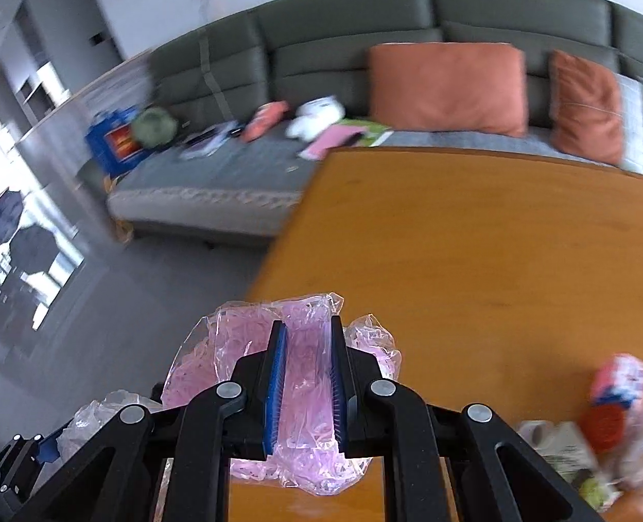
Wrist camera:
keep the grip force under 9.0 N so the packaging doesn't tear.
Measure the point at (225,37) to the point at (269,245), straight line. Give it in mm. Roughly 1050 mm.
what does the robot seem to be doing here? picking up or moving a bag
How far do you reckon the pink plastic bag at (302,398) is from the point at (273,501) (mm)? Roughly 174 mm.
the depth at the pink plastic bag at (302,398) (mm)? Roughly 111 mm.
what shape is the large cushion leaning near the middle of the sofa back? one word rectangular
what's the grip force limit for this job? 9.0 N
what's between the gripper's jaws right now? it's holding a clear, crinkly plastic bag with pink stuff in it.
